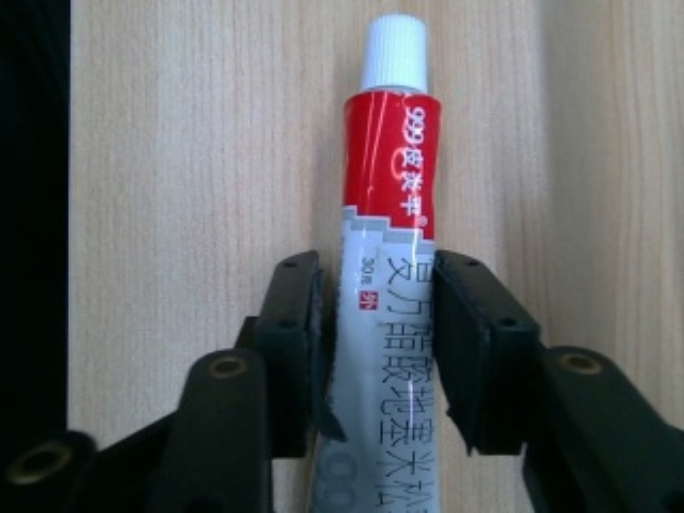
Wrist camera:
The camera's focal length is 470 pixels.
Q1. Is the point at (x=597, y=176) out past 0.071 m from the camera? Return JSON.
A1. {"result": true}

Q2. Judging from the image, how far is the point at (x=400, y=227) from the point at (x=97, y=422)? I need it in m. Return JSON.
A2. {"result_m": 0.086}

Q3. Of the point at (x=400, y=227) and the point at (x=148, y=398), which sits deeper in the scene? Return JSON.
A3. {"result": "point at (x=148, y=398)"}

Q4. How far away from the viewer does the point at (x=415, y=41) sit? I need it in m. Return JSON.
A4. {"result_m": 0.092}

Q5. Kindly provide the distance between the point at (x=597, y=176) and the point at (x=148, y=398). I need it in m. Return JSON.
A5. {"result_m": 0.121}

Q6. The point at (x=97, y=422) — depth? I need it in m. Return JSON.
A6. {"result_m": 0.110}

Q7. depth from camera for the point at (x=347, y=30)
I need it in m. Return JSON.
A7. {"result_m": 0.116}

